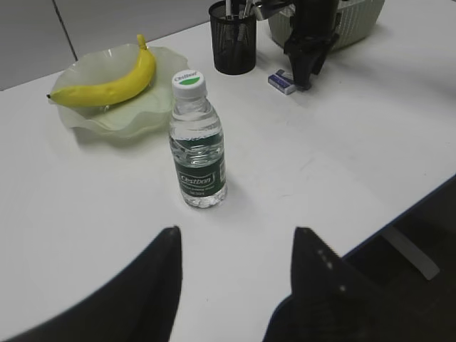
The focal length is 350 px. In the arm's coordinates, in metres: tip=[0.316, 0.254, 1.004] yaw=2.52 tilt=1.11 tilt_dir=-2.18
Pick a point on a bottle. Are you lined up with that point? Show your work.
Bottle: pixel (195, 126)
Spot straight below the gripper: below the image
Gap right in the image ≈ -0.040 m
Gap up in the image ≈ 0.204 m
Image right, in the arm's axes = (cos(yaw), sin(yaw)) = (cos(2.52), sin(2.52)) = (-0.813, 0.582)
Image up, in the arm's axes = (-sin(yaw), cos(yaw)) = (-0.582, -0.813)
Move = gap right × image right + gap up × image up = -0.040 × (-0.813, 0.582) + 0.204 × (-0.582, -0.813) = (-0.086, -0.189) m
Target = tip + move = (0.316, 0.254) + (-0.086, -0.189) = (0.230, 0.065) m
Length of the move = √((-0.086)² + (-0.189)²) = 0.208 m
Lined up (within 0.02 m)? 0.208 ≥ 0.02, so no
